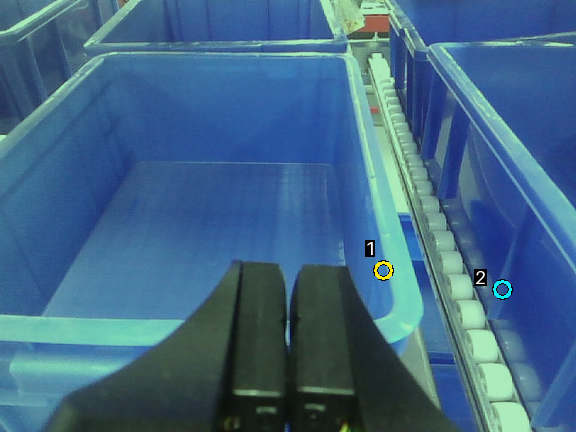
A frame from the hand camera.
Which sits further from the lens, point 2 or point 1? point 2
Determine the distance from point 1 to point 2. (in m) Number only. 0.186
